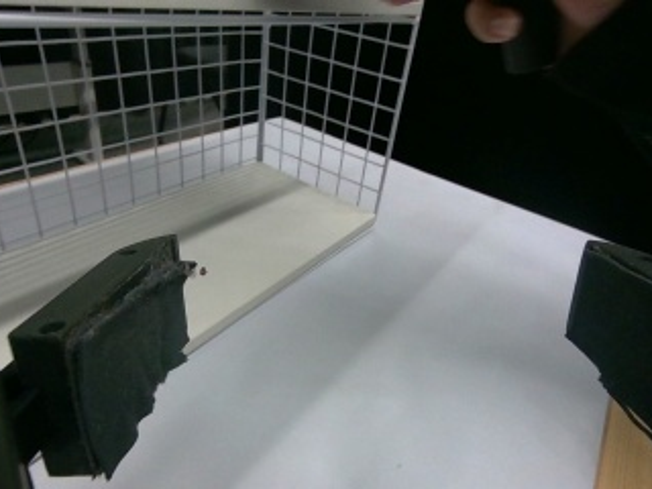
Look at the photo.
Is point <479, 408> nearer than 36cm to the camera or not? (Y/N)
Y.
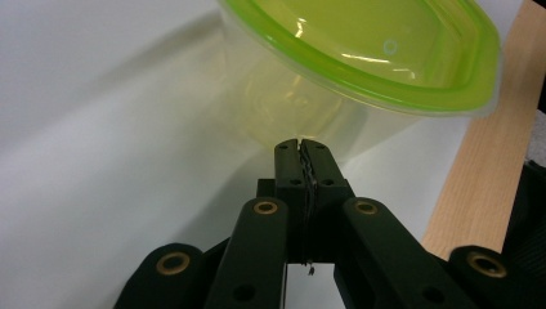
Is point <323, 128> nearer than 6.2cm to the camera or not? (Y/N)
N.
